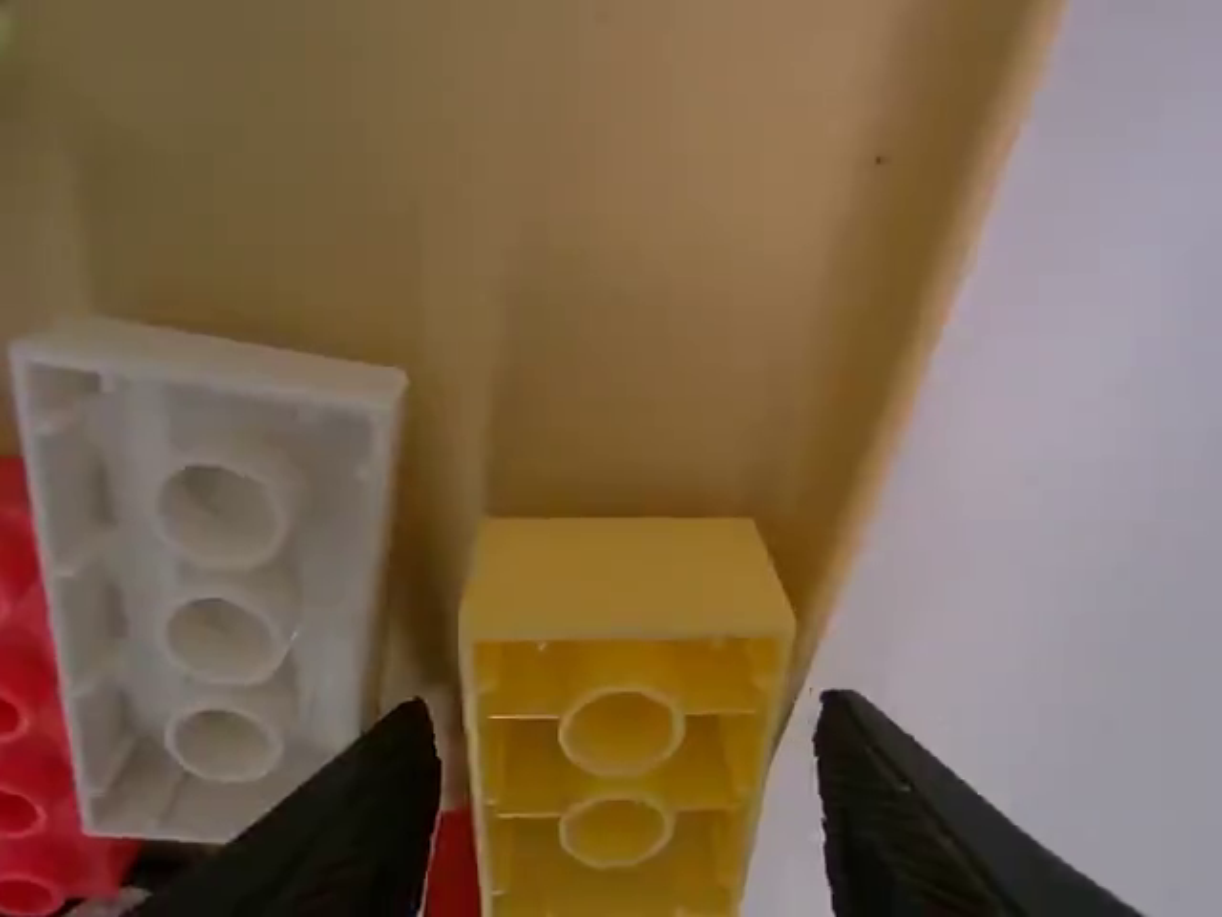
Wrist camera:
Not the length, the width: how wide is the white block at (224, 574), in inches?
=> Something like 1.3 inches.
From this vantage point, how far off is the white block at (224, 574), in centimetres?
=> Around 8.0 centimetres.
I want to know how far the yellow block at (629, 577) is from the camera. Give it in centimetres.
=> It's roughly 7.6 centimetres from the lens.
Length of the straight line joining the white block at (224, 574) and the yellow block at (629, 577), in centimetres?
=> Roughly 4.4 centimetres.
